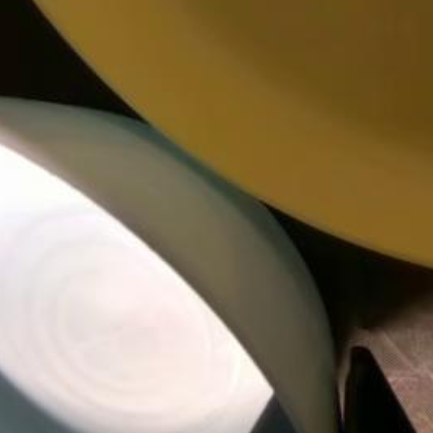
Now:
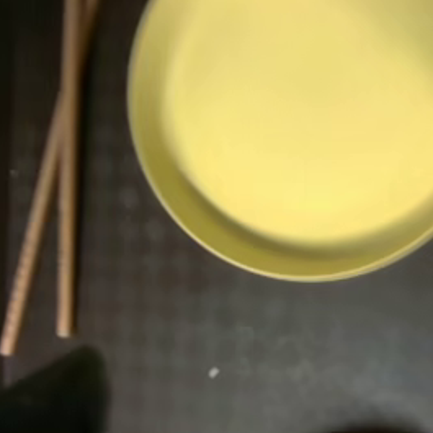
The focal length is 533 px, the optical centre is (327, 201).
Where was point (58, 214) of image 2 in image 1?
out of view
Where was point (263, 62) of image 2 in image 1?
out of view
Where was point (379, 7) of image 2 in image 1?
out of view
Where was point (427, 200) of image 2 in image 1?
out of view
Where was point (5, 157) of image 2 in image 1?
out of view
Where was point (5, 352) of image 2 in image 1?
out of view
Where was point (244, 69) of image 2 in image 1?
out of view
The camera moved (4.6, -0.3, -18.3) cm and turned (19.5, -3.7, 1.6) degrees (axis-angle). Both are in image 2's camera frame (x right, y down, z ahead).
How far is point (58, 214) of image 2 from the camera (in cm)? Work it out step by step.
Match in image 1: out of view, so can't triangulate
Depth by eye ≈ 30.6 cm
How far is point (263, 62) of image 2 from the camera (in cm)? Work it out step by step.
Match in image 1: out of view, so can't triangulate
Depth by eye ≈ 27.0 cm
